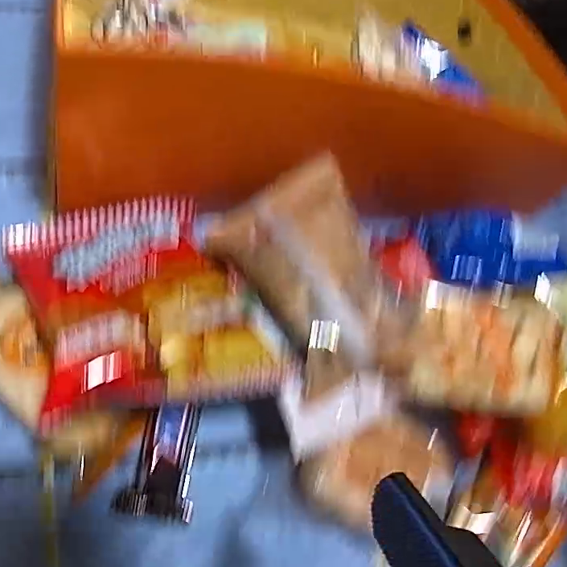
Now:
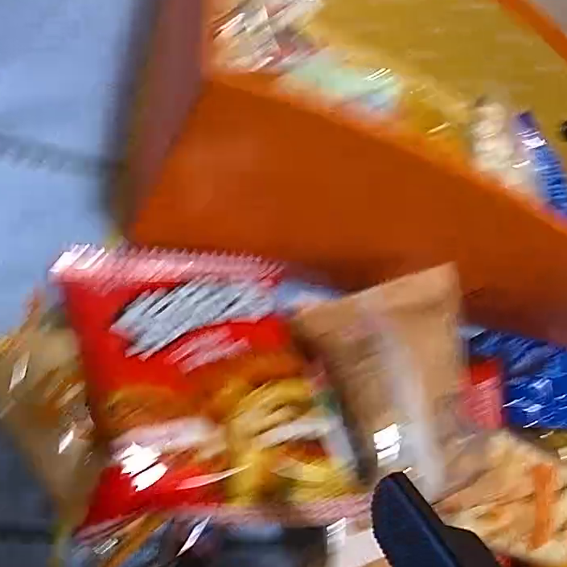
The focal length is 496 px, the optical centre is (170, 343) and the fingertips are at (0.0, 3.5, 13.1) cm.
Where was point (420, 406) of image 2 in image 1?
[330, 278]
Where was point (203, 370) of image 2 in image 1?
[133, 290]
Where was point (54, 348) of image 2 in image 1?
[7, 302]
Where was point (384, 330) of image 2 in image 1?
[277, 220]
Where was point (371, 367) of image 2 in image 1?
[276, 253]
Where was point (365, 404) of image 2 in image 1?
[278, 286]
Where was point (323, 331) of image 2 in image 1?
[228, 237]
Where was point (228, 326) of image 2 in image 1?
[148, 253]
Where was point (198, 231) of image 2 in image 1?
[109, 186]
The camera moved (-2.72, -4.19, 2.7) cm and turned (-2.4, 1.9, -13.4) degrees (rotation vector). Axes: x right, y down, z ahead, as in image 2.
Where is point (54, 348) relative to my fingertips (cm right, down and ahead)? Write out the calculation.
In image 1: (7, 302)
Lens distortion: small
Corrected for the turn = (7, 302) rotated by (2.4, -1.9, 13.4) degrees = (4, 241)
Shift in y = 241 − 348 = -107 px
Pixels from centre = 241 − 343 = -102 px
Depth = (focal length × move down − pixels from centre × move ahead) ÷ shift = (496 × (-4.19) − (-102) × 2.7) ÷ (-107) = (-2078.24 − (-275.4)) ÷ (-107) = -1802.84 ÷ (-107) = 16.8 cm
Right of the camera = (x − centre x) × depth ÷ focal length = (54 − 170) × 16.8 ÷ 496 = -3.9 cm
Down from the camera = (y − centre y) × depth ÷ focal length = (348 − 343) × 16.8 ÷ 496 = 0.2 cm
Offset = (right, down, depth) − fingertips = (-3.9, 0.2, 16.8) − (0.0, 3.5, 13.1) = (-3.9, -3.3, 3.7) cm
Between the fingers? no
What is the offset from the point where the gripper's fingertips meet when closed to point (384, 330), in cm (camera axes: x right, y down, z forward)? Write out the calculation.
In image 1: (277, 220)
Lens distortion: large, but it mostly cancels out here
Corrected for the turn = (277, 220) rotated by (2.4, -1.9, 13.4) degrees = (289, 225)
Shift in y = 225 − 330 = -105 px
Pixels from centre = 225 − 343 = -118 px
Depth = (focal length × move down − pixels from centre × move ahead) ÷ shift = (496 × (-4.19) − (-118) × 2.7) ÷ (-105) = (-2078.24 − (-318.6)) ÷ (-105) = -1759.64 ÷ (-105) = 16.8 cm
Right of the camera ≈ 7.7 cm
Down from the camera ≈ -0.5 cm
Offset = (right, down, depth) − fingertips = (7.7, -0.5, 16.8) − (0.0, 3.5, 13.1) = (7.7, -4.0, 3.7) cm
Between the fingers? no
